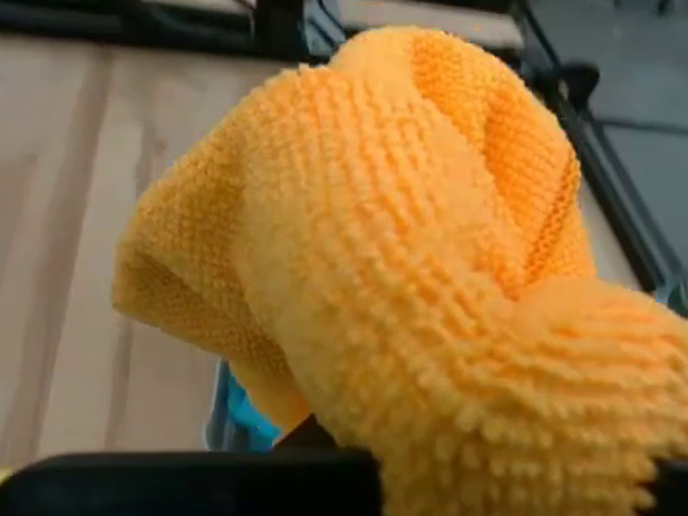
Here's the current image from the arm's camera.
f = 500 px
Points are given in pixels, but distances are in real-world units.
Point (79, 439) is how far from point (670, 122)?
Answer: Roughly 102.1 inches.
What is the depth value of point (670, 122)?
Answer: Close to 85.9 inches.
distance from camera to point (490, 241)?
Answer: Around 2.7 inches.
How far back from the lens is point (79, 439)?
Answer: 13.4 inches, roughly.
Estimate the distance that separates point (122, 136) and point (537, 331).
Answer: Estimated: 20.2 inches.
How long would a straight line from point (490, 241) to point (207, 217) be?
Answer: roughly 2.0 inches
